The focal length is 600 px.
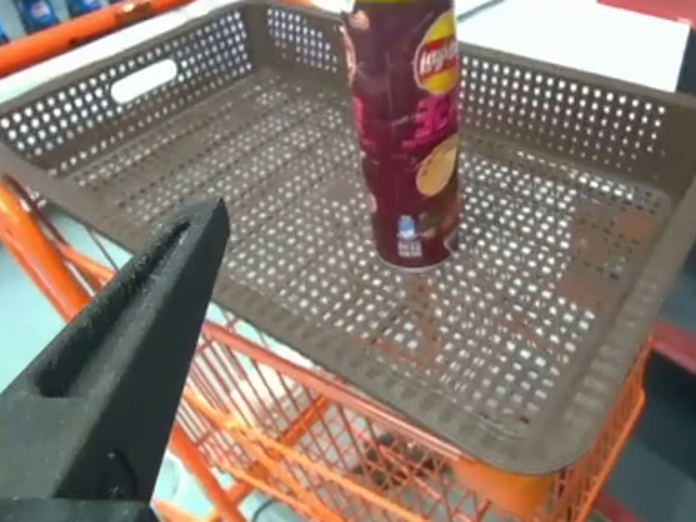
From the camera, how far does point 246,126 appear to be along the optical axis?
56.7cm

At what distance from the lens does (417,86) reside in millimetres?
322

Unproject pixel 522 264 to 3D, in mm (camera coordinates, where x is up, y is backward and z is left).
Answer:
(-2, -413, -122)

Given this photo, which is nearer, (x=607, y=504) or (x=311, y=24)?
(x=311, y=24)

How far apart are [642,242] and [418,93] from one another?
0.206 m

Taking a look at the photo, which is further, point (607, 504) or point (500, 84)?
point (607, 504)

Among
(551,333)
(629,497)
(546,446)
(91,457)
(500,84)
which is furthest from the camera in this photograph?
(629,497)

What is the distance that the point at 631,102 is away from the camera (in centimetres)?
44.1

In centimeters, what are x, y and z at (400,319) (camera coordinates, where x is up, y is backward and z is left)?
(-3.8, -39.8, -3.6)

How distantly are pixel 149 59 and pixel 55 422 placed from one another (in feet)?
1.843

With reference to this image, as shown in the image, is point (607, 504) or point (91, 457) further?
point (607, 504)

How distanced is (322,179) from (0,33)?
114.8 cm

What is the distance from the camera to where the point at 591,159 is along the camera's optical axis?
18.72 inches

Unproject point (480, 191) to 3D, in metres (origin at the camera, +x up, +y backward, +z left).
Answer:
(0.054, -0.468, -0.105)

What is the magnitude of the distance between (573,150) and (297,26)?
0.291 m

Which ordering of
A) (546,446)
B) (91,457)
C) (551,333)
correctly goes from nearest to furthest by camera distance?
(91,457), (546,446), (551,333)

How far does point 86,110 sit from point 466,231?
35.1cm

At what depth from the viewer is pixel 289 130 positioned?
1.826ft

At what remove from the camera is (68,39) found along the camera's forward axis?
1.975ft

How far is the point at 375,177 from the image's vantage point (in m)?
0.369

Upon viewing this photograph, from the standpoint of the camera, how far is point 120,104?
1.872 ft

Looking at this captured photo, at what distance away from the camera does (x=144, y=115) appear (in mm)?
583

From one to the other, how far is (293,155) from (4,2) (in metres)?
1.136
